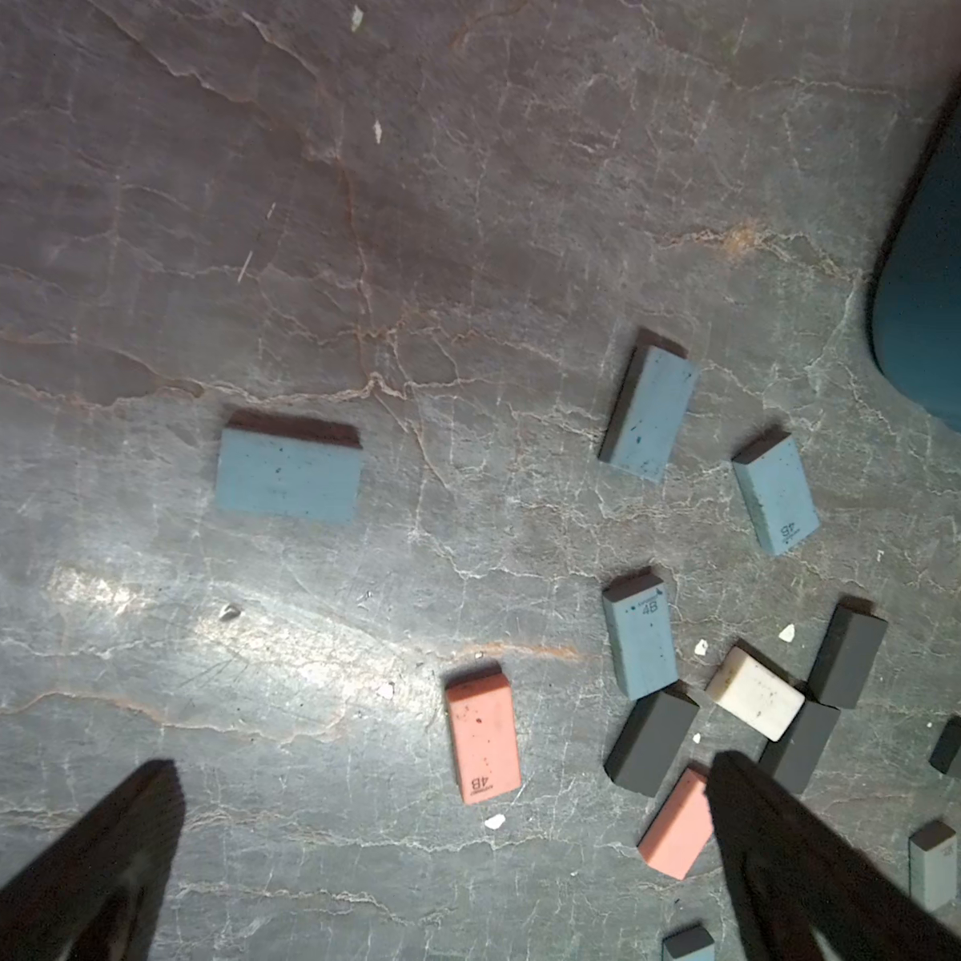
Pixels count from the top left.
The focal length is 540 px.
lateral correction for the blue eraser located at column 288, row 474 ... left
the pink eraser located at column 485, row 739 left or right of hand ... right
the pink eraser located at column 485, row 739 distance along gripper axis ... 8.3 cm
